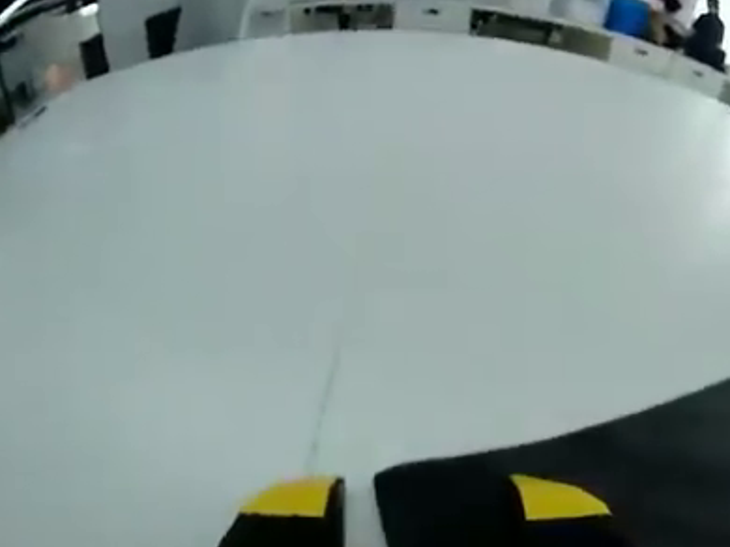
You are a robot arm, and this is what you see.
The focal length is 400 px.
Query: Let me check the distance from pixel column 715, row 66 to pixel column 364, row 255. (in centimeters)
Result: Roughly 284.3 centimeters in a straight line.
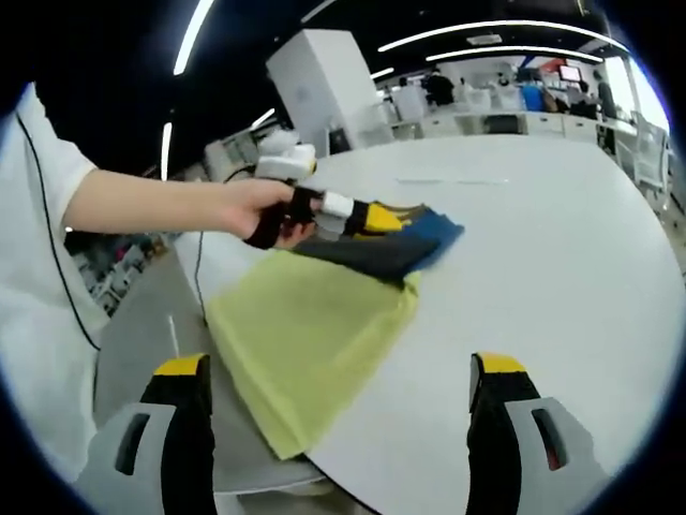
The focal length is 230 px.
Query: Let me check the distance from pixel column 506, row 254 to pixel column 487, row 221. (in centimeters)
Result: Roughly 9.1 centimeters in a straight line.
